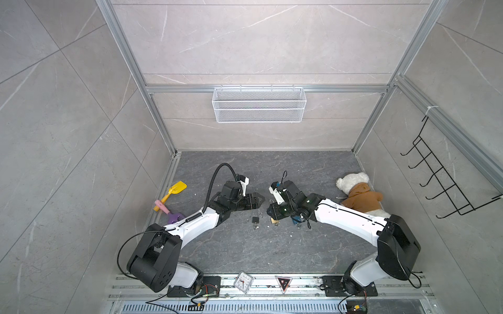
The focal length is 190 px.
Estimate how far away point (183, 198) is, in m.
1.013
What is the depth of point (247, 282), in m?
0.744
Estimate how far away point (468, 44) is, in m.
0.619
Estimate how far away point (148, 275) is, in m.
0.424
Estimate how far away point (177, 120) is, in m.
1.100
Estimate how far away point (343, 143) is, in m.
1.241
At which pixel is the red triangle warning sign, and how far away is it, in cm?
(284, 281), 76.0 cm
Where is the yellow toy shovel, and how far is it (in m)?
(180, 185), 1.056 m
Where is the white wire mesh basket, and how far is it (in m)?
(228, 108), 0.956 m
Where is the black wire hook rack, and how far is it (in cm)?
(441, 192), 66.5 cm
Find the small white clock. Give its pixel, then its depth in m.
(243, 281), 0.746 m
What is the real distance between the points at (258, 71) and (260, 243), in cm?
79.3
